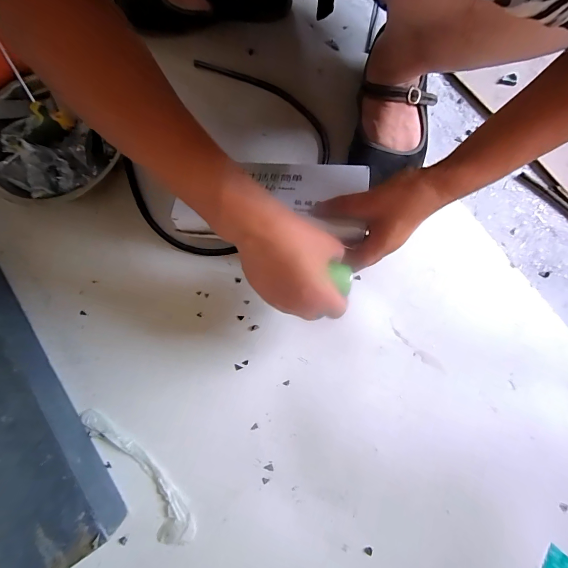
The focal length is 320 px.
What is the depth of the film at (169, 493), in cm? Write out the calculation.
Edge pixels: (95, 410), (182, 544)
True size ≈ 18.1 cm
Size in the image = √((182 - 95)² + (544 - 410)²) = 160 px
Depth = focal length × true size / size in the image = 320 × 18.1 / 160 = 36.2 cm
